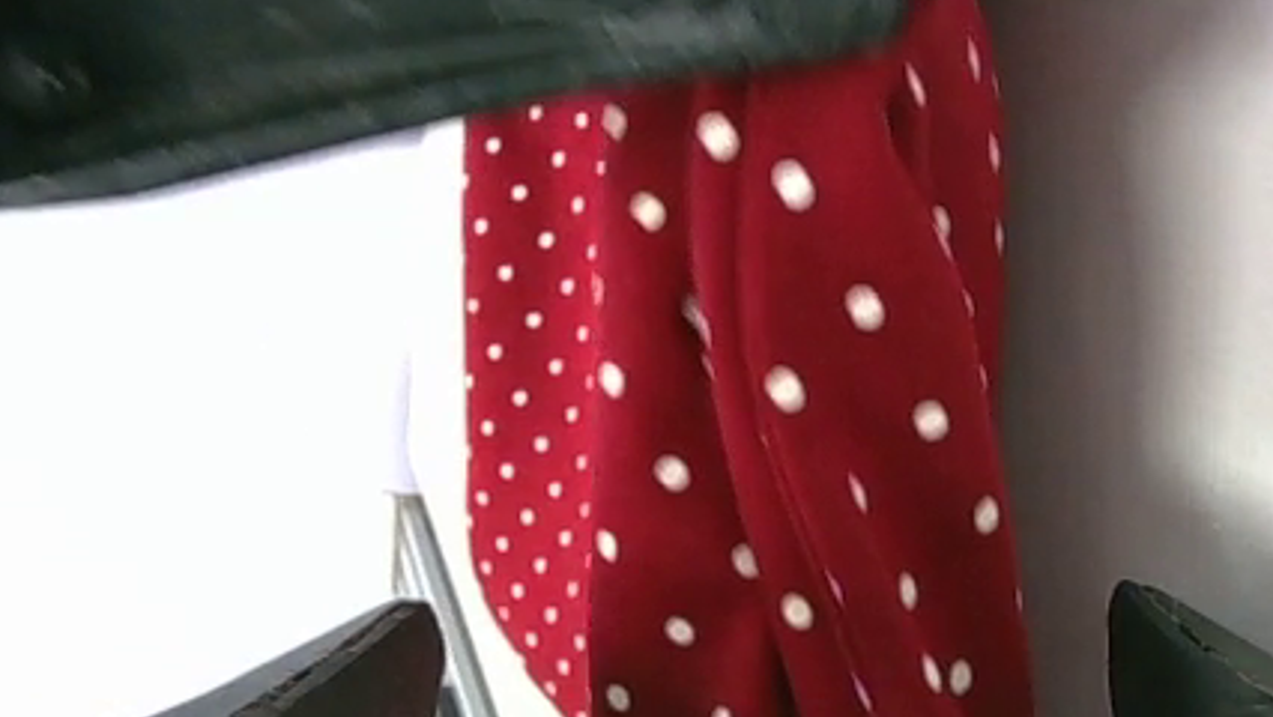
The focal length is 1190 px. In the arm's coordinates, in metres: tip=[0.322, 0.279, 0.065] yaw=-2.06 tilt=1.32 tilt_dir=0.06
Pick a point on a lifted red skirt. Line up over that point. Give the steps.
Lifted red skirt: pixel (808, 610)
Where the gripper would land: (771, 621)
Error right in the image ≈ 0.026 m
Error up in the image ≈ 0.002 m
Image right, in the arm's axes = (cos(yaw), sin(yaw)) = (cos(-2.06), sin(-2.06)) = (-0.470, -0.883)
Image up, in the arm's axes = (-sin(yaw), cos(yaw)) = (0.883, -0.470)
Move = error right · image right + error up · image up = 0.026 · (-0.470, -0.883) + 0.002 · (0.883, -0.470) = (-0.010, -0.024) m
New position = tip + move = (0.322, 0.279) + (-0.010, -0.024) = (0.312, 0.255) m
Length of the move = √((-0.010)² + (-0.024)²) = 0.026 m
Lined up to begin with (within 0.02 m)? 0.026 ≥ 0.02, so no
